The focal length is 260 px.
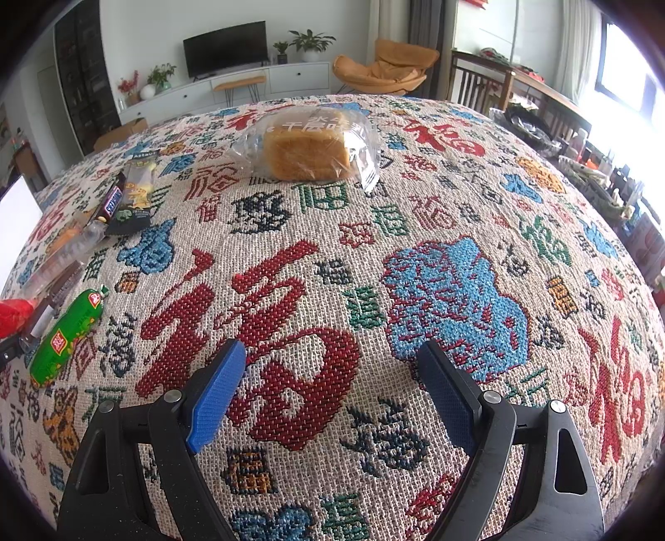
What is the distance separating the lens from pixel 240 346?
0.102m

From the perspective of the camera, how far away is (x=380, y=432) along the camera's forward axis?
87 millimetres

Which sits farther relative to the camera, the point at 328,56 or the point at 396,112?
the point at 328,56

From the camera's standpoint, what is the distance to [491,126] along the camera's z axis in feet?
1.123

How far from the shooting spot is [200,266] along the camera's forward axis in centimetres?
14.0

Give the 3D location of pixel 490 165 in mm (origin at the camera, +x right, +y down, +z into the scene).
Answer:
(179, -123, 226)

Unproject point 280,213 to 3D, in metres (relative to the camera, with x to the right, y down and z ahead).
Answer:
(-0.033, -0.043, 0.168)

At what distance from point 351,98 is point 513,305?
1.420 feet

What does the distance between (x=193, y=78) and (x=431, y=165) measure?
111.08 inches

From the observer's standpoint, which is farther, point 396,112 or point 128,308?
point 396,112

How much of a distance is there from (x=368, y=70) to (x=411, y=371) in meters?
2.119

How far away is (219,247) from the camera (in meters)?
0.150

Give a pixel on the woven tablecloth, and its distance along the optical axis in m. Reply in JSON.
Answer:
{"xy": [415, 208], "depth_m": 0.171}

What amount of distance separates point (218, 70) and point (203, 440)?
286.6cm

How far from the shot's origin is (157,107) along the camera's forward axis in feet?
5.715

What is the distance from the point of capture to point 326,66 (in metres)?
1.813

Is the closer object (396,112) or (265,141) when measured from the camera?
(265,141)

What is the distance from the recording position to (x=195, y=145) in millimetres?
266
